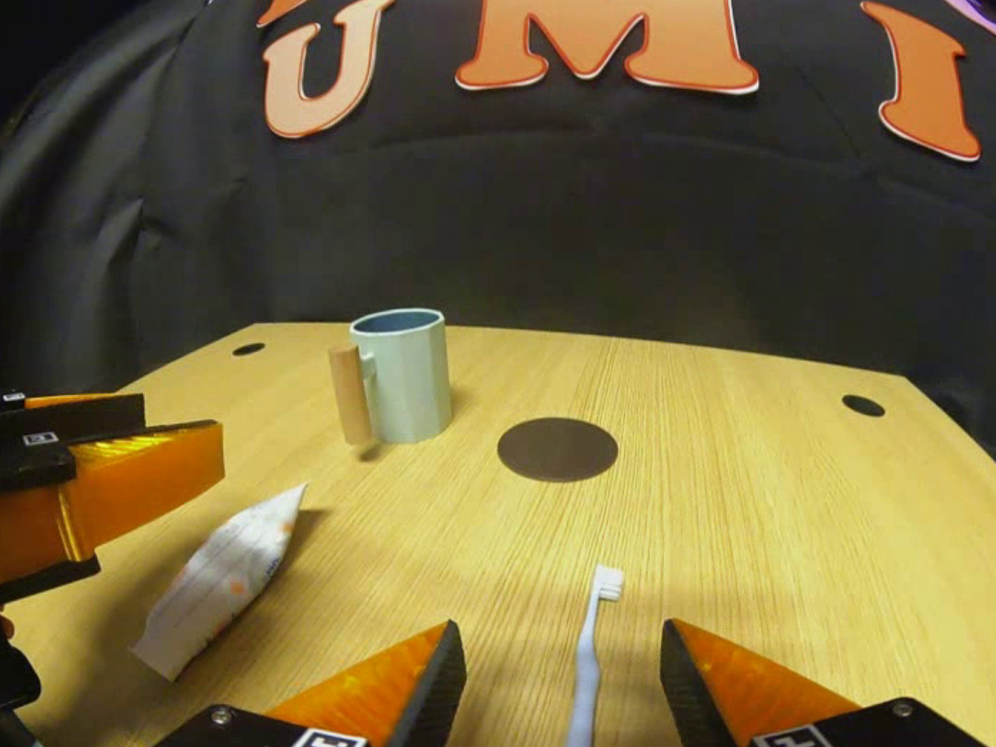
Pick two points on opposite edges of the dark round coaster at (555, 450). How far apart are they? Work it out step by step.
Real size ≈ 9.1 cm
Edges: (499, 445), (617, 454)
Size in the image = √((617 - 499)² + (454 - 445)²) = 118 px
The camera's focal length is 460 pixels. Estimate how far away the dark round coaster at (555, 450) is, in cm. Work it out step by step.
Distance from the camera = focal length · real size / size in the image = 460 · 9.1 / 118 = 35.5 cm
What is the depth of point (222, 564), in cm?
18.7
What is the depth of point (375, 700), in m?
0.09
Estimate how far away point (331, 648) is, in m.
0.18
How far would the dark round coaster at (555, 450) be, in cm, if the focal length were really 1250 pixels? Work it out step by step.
Distance from the camera = focal length · real size / size in the image = 1250 · 9.1 / 118 = 96.4 cm
